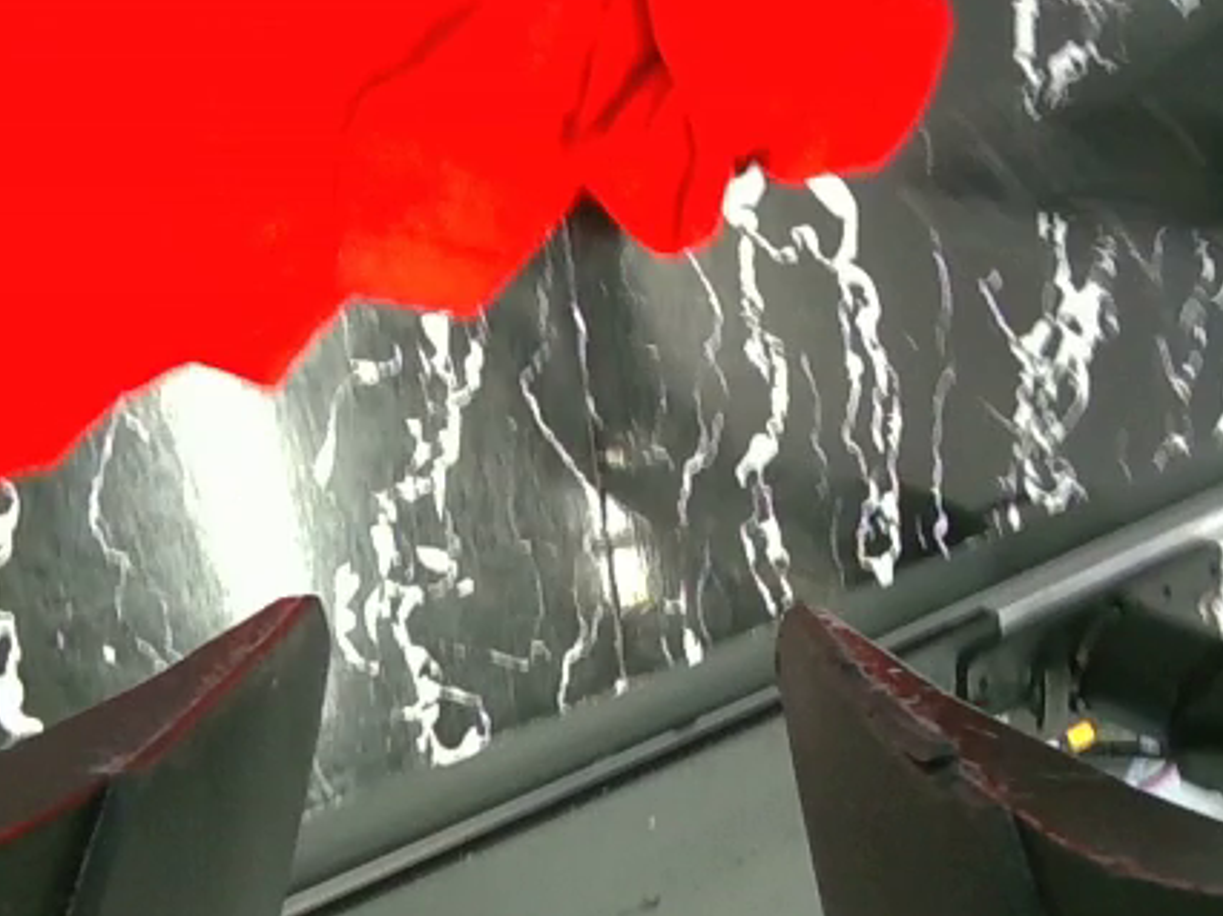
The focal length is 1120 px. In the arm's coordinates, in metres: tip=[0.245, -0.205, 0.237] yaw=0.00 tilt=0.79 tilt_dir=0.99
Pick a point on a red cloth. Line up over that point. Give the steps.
Red cloth: pixel (285, 53)
Going straight down, the gripper lands at: (195, 398)
Error right in the picture ≈ 0.030 m
Error up in the picture ≈ 0.102 m
Picture right, in the arm's axes = (cos(yaw), sin(yaw)) = (cos(0.00), sin(0.00)) = (1.000, 0.000)
Picture up, in the arm's axes = (-sin(yaw), cos(yaw)) = (0.000, 1.000)
Move = error right × picture right + error up × picture up = 0.030 × (1.000, 0.000) + 0.102 × (0.000, 1.000) = (0.030, 0.102) m
New position = tip + move = (0.245, -0.205) + (0.030, 0.102) = (0.275, -0.103) m
Length of the move = √(0.030² + 0.102²) = 0.106 m
Lined up before the move (within 0.02 m)? 0.106 ≥ 0.02, so no
